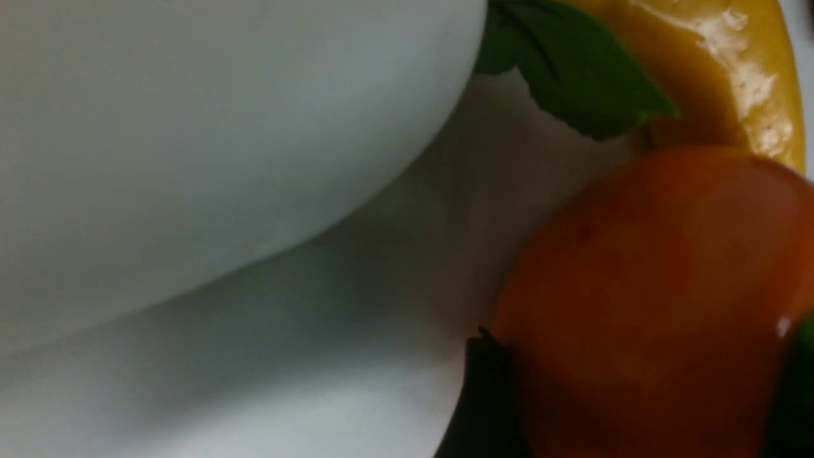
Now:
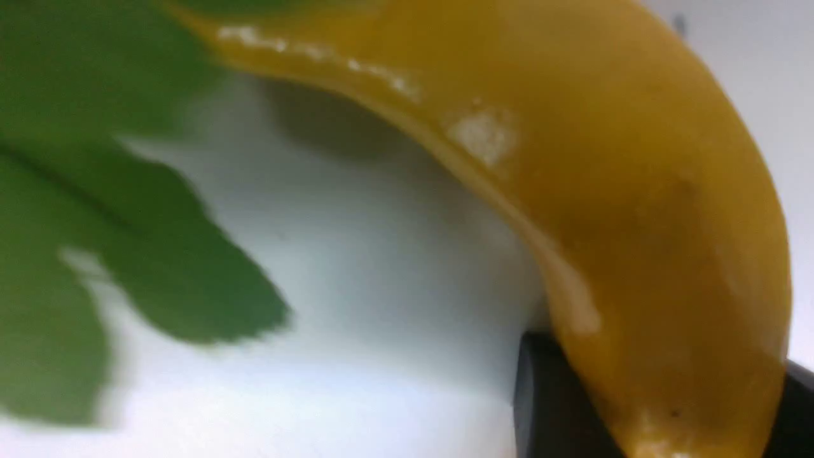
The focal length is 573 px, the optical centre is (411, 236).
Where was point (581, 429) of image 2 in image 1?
on the gripper
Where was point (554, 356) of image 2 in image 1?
on the gripper
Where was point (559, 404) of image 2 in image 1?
on the gripper
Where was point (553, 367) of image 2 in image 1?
on the gripper
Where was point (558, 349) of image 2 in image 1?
on the gripper
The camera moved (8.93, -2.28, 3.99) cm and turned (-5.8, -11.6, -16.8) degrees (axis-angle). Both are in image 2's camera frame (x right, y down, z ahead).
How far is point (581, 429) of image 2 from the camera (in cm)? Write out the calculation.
Same point in image 1: it moves with the camera, so can't triangulate
Estimated depth: about 8.1 cm
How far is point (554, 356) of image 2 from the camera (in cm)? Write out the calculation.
Same point in image 1: it moves with the camera, so can't triangulate
Estimated depth: about 10.4 cm
